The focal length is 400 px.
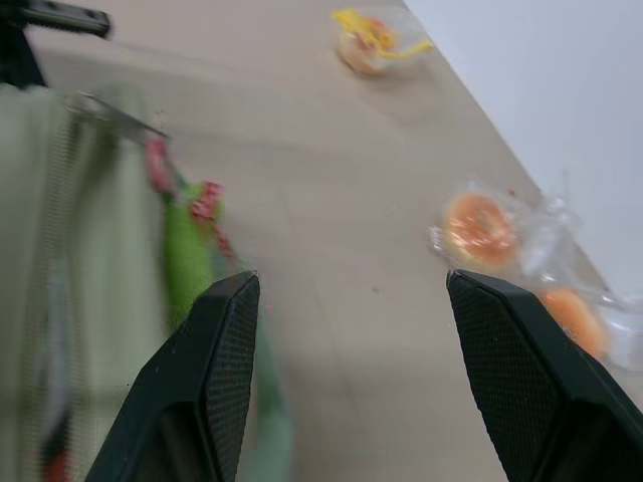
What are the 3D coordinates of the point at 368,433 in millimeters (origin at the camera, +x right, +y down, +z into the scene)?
(34, 126, 259)

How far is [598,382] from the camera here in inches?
2.36

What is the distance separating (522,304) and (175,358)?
2.50 inches

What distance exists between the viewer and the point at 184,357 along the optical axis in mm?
65

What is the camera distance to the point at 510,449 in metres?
0.07

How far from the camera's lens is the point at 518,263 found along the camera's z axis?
1.379 feet

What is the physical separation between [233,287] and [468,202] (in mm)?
398

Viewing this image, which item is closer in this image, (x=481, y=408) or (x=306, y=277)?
(x=481, y=408)

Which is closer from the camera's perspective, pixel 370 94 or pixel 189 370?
pixel 189 370

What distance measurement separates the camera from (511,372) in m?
0.07

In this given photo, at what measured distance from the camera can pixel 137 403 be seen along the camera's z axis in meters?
0.06

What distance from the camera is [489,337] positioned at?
80 mm

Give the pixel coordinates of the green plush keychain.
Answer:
[185,256]

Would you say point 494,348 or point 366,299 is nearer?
point 494,348

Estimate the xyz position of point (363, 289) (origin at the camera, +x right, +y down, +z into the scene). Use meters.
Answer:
(0.039, 0.040, 0.333)

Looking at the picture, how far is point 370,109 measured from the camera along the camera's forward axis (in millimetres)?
483

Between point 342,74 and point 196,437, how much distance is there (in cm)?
50.9

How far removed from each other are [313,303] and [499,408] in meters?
0.24
